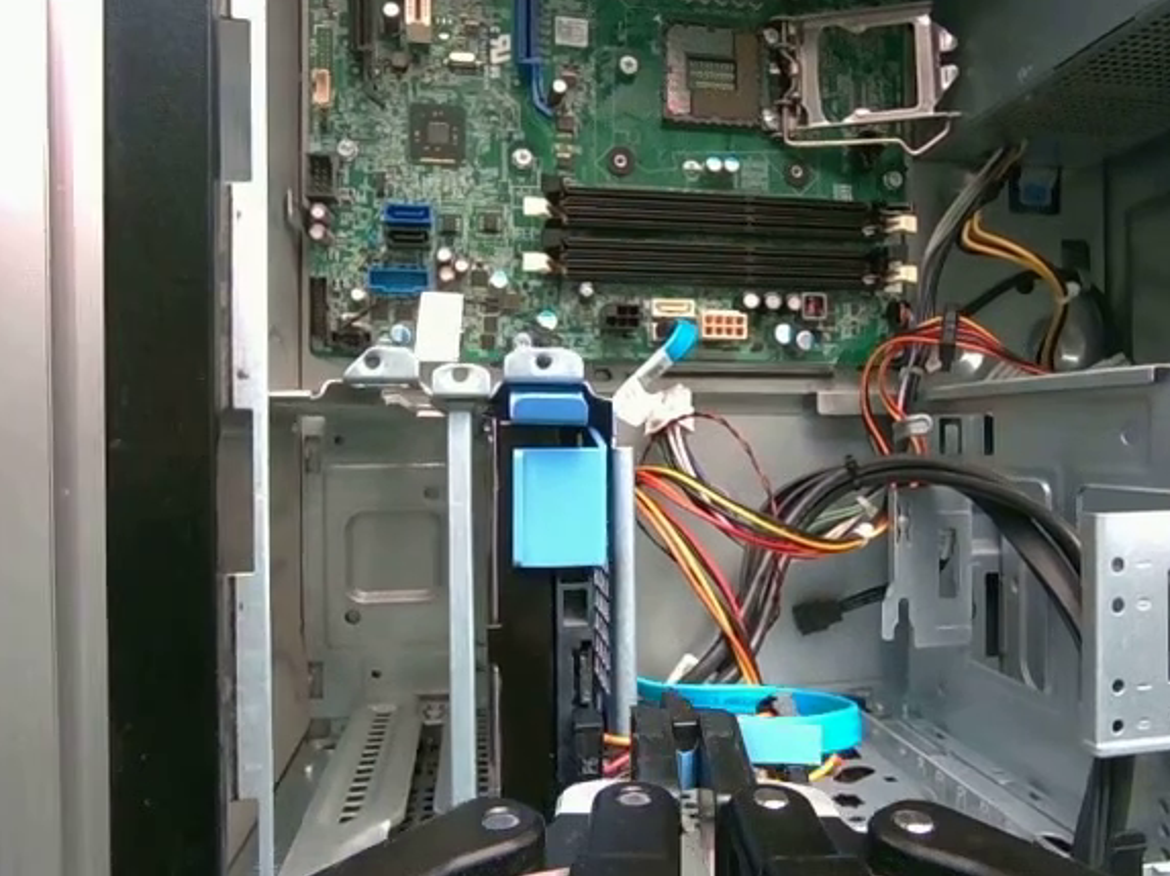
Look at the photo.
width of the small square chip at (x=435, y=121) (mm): 21
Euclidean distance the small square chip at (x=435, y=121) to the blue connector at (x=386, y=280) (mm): 65
